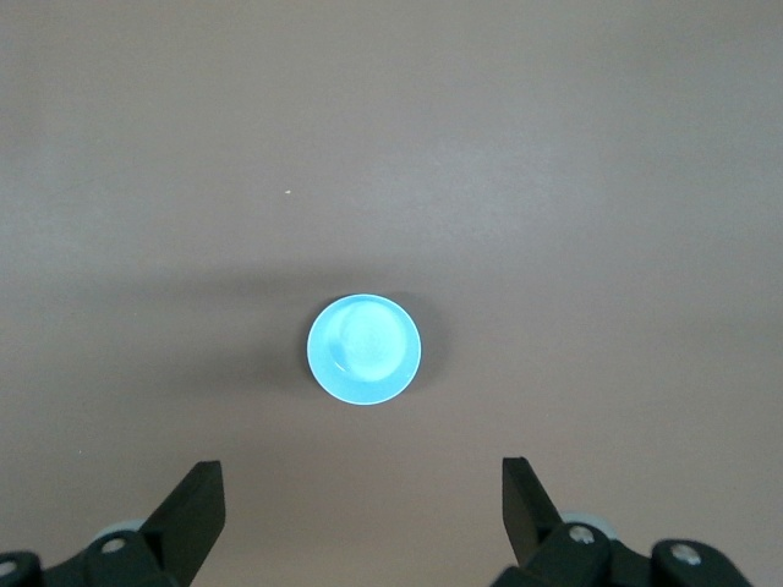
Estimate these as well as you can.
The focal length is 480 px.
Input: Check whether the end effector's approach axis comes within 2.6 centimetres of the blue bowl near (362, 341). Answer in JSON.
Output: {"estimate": false}
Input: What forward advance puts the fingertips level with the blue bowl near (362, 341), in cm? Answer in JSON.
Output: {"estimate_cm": 37.9}
